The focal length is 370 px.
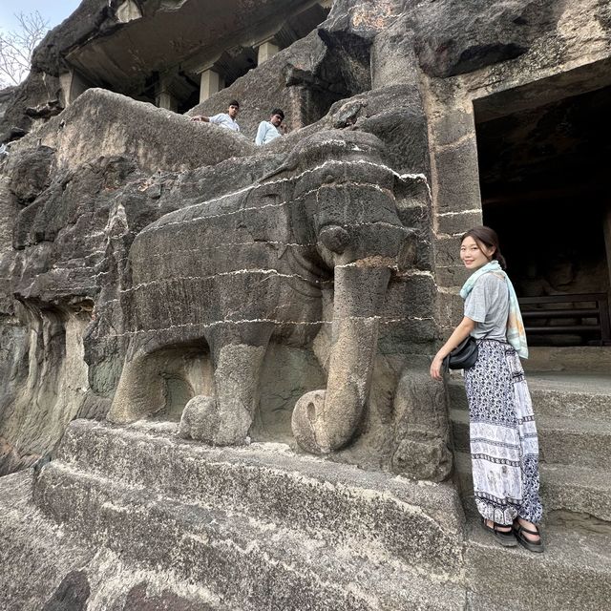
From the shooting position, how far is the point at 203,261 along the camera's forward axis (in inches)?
84.9

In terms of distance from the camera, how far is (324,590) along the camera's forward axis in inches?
52.1

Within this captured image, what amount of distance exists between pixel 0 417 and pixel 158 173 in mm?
3887

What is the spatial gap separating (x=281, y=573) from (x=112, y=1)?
1372 centimetres

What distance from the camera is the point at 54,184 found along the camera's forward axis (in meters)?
4.71

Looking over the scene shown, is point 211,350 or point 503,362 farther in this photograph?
point 211,350

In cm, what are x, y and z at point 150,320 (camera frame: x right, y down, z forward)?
(-100, 10, 237)

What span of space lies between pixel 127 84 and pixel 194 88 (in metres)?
2.40

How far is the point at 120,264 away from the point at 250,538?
6.73ft

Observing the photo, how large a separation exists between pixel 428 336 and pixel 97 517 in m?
2.02

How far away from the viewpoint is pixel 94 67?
12.2 m

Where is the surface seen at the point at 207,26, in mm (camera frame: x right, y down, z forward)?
(-3057, -8724, 11453)

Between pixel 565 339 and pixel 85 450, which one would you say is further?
pixel 565 339

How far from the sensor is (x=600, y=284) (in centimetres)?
673

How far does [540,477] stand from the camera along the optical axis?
1600 mm

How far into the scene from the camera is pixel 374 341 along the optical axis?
173cm

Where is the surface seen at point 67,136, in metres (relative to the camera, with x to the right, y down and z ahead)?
(-3.29, -2.33, 5.06)

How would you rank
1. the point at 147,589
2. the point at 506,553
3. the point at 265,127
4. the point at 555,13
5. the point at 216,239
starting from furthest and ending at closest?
1. the point at 265,127
2. the point at 555,13
3. the point at 216,239
4. the point at 147,589
5. the point at 506,553

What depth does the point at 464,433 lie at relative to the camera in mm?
1938

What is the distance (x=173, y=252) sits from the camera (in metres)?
2.28

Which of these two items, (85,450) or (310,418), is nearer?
(310,418)

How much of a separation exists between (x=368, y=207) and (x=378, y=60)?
2.34 metres

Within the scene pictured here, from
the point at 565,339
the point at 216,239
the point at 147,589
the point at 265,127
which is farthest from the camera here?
the point at 565,339
